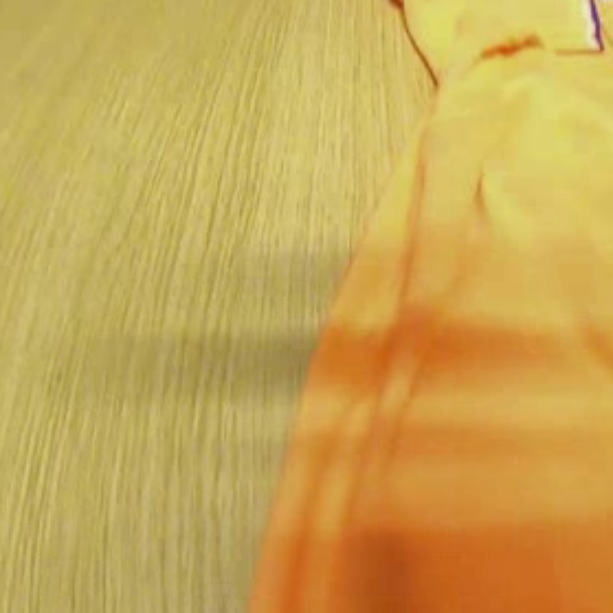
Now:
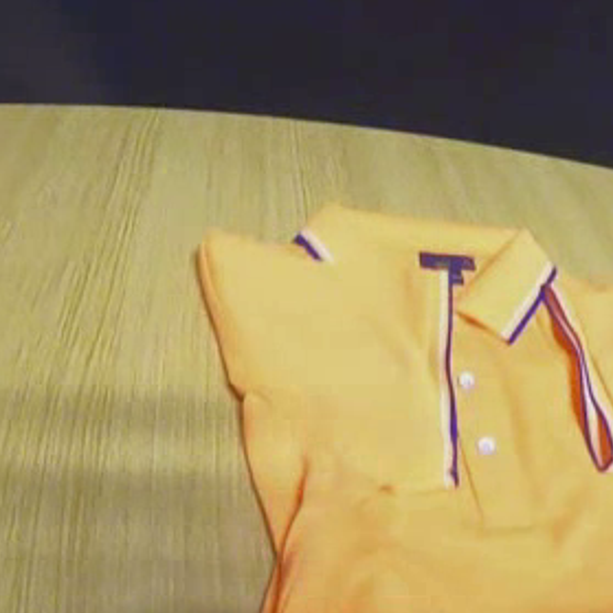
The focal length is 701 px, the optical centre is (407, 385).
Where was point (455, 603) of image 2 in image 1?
out of view
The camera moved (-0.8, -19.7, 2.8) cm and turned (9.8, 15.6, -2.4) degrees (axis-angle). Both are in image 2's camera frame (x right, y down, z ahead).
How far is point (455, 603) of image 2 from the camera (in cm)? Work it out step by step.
Same point in image 1: out of view, so can't triangulate
Depth ≈ 30.0 cm
